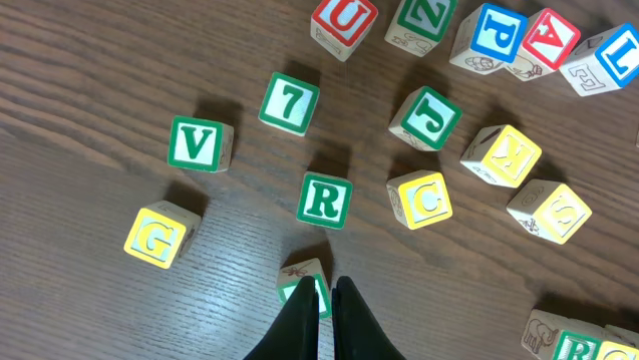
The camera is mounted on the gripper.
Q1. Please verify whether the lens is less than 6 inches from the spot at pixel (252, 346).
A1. no

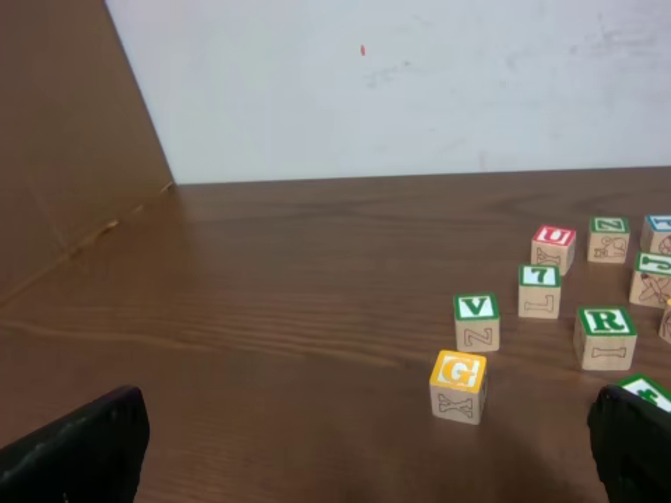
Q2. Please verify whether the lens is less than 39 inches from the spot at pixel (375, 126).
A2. yes

